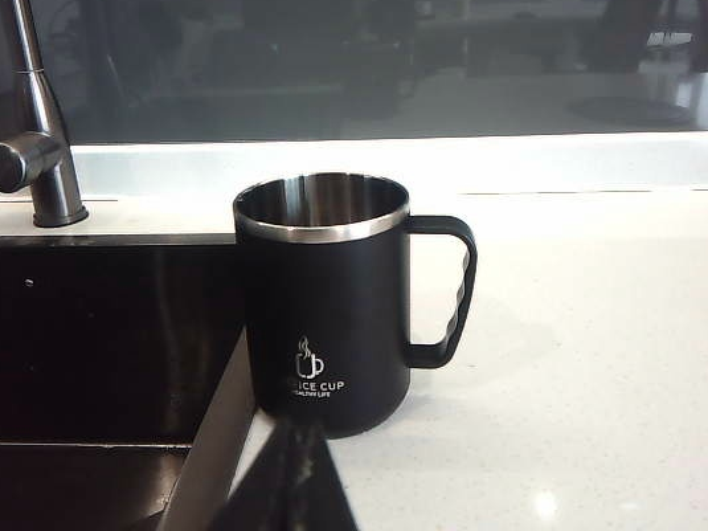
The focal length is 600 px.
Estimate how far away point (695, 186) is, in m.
0.608
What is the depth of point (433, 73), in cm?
60.6
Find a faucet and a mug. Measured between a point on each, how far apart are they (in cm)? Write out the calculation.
Faucet: at (35, 156), depth ~ 51.8 cm
Mug: at (322, 239), depth ~ 25.2 cm
Offset across the image ~ 26.8 cm
Depth offset = 51.8 - 25.2 = 26.6 cm
Straight-line distance = sqrt(offset across the image**2 + depth offset**2) = sqrt(26.8**2 + 26.6**2) = 37.8 cm
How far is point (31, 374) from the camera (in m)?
0.541
